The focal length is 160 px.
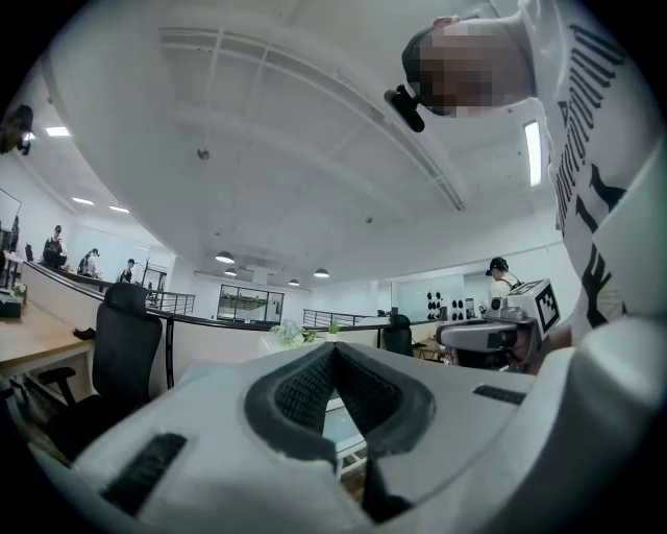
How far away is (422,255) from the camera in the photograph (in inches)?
138.50

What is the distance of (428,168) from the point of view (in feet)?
7.127

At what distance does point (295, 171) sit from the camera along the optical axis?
8.954 feet

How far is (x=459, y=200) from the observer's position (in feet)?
8.765

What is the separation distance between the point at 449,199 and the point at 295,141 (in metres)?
3.229

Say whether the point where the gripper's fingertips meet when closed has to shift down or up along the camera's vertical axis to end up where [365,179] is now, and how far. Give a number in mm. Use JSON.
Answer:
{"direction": "up", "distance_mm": 1744}

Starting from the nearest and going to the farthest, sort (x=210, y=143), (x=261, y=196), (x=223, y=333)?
(x=223, y=333) → (x=210, y=143) → (x=261, y=196)

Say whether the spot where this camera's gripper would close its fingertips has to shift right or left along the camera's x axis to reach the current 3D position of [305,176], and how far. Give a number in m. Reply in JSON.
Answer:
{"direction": "left", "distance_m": 0.540}

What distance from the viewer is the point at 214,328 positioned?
0.825 metres

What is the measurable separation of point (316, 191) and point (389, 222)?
2.163 meters

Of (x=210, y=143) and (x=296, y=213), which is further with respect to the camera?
(x=296, y=213)

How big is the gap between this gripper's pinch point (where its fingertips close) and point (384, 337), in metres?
1.694

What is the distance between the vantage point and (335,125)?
1.884 meters

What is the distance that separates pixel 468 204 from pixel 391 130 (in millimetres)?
2533

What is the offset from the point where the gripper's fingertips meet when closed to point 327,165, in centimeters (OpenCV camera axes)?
(-9.8, -184.3, 246.3)

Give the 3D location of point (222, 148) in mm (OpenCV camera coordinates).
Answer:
(-1903, -1993, 2008)

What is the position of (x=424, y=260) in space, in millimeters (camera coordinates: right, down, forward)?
(2211, -86, 3456)

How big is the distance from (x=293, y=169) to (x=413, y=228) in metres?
3.213

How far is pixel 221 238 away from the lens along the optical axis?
14.517ft

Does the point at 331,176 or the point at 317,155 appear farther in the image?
the point at 331,176

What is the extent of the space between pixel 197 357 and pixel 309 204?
353.1 cm

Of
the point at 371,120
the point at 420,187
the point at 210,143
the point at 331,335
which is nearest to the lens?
the point at 331,335

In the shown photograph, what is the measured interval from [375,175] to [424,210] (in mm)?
1648

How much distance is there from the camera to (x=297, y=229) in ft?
14.855

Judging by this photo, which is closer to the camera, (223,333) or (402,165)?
(223,333)

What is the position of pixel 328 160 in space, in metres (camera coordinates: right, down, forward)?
(-0.070, -1.864, 2.516)

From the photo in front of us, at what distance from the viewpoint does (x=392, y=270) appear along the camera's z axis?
13.377 ft
